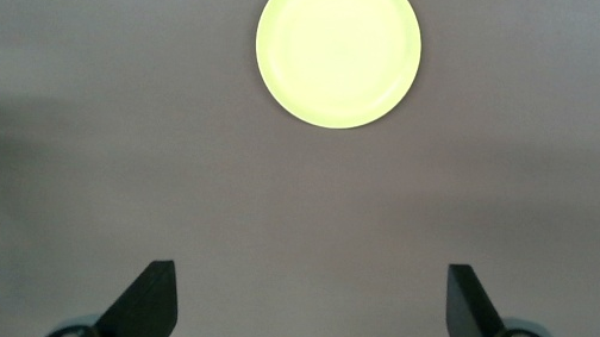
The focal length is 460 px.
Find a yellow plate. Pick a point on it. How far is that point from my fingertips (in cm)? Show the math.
Where the fingertips would meet: pixel (316, 275), depth ≈ 16.4 cm
Yellow plate: pixel (337, 31), depth ≈ 52.5 cm
Ahead = object depth - fingertip depth = 52.5 - 16.4 = 36.1 cm
Right of the fingertips ≈ 0.0 cm
Down from the fingertips ≈ -14.7 cm
Total distance = √(ahead² + right² + down²) = √(36.1² + 0.0² + (-14.7)²) = 39.0 cm
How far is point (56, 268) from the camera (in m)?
0.59
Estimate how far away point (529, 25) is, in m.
0.53
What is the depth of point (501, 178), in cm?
56.0
